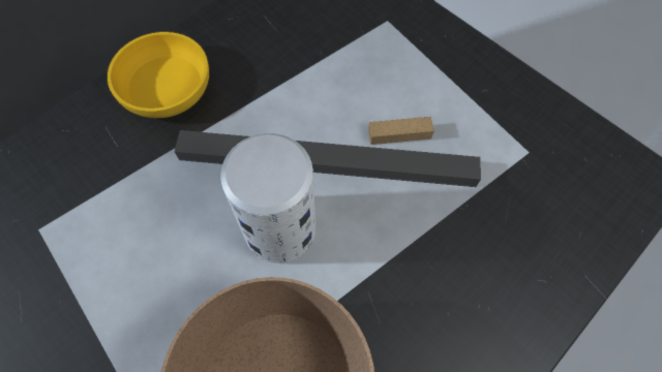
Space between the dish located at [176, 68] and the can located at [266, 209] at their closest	0.13 m
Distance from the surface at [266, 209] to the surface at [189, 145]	0.18 m
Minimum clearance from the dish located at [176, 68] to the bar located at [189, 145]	0.02 m
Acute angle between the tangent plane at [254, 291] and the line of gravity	4°
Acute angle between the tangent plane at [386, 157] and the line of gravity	90°
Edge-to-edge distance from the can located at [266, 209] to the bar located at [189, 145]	0.03 m
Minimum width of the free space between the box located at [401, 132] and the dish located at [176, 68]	0.17 m
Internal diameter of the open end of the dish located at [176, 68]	0.09 m
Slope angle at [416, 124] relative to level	0°
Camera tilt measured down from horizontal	64°
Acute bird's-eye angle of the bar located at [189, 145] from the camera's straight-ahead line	86°
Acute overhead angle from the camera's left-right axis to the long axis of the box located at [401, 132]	7°
